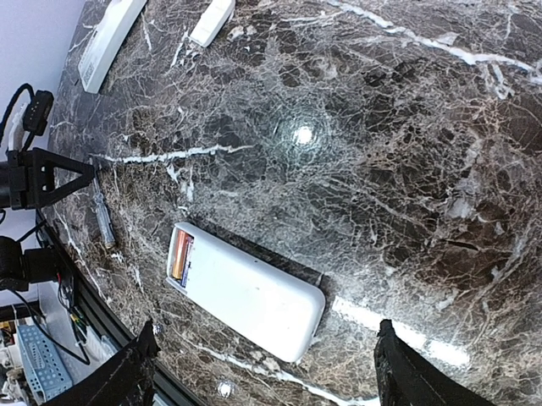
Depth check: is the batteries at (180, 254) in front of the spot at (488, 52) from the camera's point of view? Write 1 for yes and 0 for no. 0
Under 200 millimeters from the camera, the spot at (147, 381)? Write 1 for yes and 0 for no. 1
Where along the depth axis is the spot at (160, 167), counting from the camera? Around 254 millimeters.
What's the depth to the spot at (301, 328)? Around 158 millimeters.
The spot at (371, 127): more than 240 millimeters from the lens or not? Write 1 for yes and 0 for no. 0
